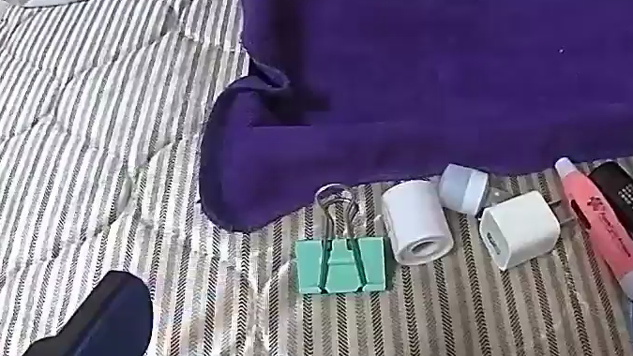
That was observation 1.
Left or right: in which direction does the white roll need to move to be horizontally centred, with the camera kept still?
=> Left
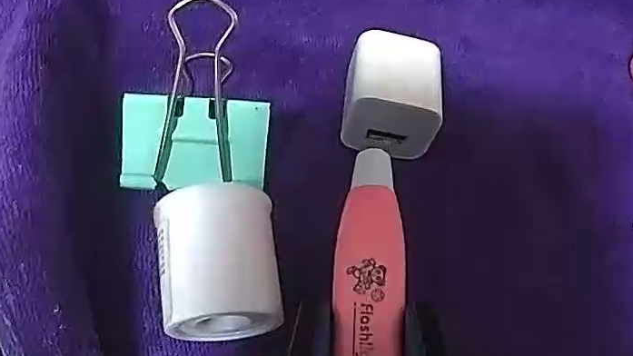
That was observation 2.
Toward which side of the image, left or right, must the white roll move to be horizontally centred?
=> Right
